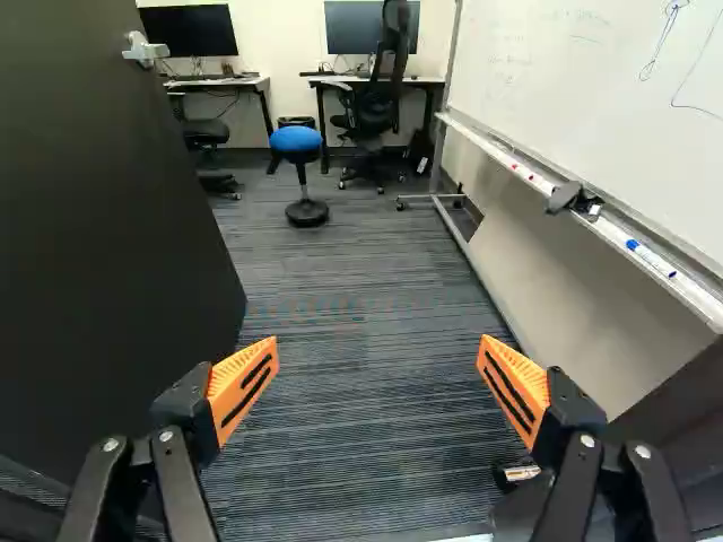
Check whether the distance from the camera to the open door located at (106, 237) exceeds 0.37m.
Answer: yes
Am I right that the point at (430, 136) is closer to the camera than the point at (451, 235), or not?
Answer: no
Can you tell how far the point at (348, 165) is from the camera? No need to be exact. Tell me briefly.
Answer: Close to 2.8m.
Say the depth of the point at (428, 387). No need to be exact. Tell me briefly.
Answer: I'd estimate 1.0m.
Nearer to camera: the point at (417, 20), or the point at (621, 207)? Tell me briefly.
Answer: Looks like the point at (621, 207).
